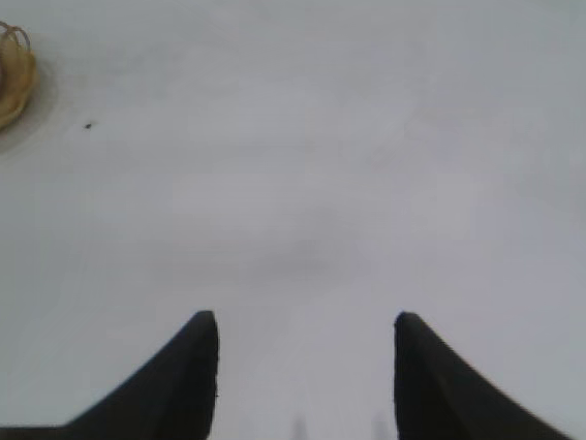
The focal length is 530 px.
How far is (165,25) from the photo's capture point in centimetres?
34.4

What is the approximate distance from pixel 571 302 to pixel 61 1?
1.172 feet

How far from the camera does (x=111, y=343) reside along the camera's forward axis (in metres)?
0.236

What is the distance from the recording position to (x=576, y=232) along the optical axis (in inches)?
9.82

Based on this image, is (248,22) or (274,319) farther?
(248,22)

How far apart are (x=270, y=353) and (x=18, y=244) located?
0.138 meters

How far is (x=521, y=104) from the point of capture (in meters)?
0.292

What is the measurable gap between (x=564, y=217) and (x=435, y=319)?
0.279ft

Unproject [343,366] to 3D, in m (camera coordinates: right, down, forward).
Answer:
(0.021, 0.062, 0.224)

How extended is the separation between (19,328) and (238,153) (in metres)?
0.133

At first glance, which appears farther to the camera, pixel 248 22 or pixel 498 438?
pixel 248 22

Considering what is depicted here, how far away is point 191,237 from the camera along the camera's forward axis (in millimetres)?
262

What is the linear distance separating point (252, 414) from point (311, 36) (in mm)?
227

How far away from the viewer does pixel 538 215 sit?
0.838 feet

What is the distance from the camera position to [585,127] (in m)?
0.281

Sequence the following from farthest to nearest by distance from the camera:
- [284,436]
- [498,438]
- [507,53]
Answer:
[507,53] → [284,436] → [498,438]

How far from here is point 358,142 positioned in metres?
0.286

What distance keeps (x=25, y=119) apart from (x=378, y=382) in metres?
0.242

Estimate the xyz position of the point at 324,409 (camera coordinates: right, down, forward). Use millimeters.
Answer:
(13, 77, 216)

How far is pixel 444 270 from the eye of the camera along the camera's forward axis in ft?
0.800

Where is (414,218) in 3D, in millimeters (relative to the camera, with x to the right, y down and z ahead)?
(60, -1, 259)

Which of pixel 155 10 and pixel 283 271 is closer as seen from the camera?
pixel 283 271

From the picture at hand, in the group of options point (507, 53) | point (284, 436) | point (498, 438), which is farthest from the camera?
point (507, 53)
